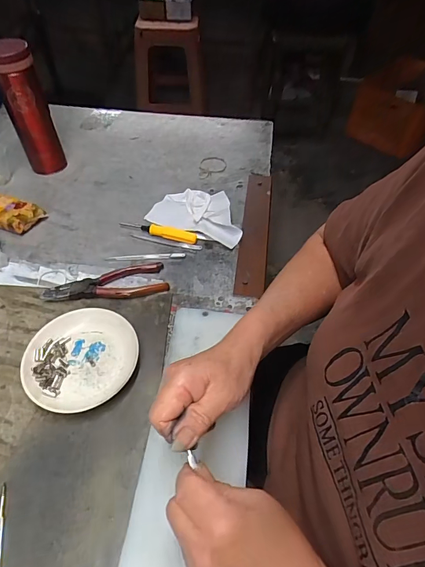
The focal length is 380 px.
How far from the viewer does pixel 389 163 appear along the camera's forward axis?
152.2 cm

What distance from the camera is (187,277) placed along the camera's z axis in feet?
1.62

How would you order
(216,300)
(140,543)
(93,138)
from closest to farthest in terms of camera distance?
1. (140,543)
2. (216,300)
3. (93,138)

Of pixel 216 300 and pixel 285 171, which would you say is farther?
pixel 285 171

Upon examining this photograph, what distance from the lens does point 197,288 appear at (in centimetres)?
48.2

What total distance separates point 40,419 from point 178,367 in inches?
7.02

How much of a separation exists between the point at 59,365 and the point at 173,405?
7.23 inches

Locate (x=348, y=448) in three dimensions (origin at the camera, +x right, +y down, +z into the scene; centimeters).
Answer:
(9.6, 11.7, 26.9)

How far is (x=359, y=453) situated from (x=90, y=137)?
0.69 meters

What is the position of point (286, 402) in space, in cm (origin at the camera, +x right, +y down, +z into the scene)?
(8.3, 13.4, 42.7)

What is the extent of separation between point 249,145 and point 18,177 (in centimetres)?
39.7

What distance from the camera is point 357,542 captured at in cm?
25.2

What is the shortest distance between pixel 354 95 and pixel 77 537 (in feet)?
5.73

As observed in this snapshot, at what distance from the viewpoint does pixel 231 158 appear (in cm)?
64.7

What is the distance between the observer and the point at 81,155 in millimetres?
679

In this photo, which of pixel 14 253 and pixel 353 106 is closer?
pixel 14 253

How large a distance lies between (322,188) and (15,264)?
1269 millimetres

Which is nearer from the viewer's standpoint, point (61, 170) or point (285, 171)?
point (61, 170)

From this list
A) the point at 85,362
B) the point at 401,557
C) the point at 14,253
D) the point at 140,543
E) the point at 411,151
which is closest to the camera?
the point at 401,557

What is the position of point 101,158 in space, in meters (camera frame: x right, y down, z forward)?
(-0.196, -0.221, 0.672)

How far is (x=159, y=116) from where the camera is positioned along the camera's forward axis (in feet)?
2.45

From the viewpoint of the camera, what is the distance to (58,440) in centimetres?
36.4

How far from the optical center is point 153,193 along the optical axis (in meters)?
0.60
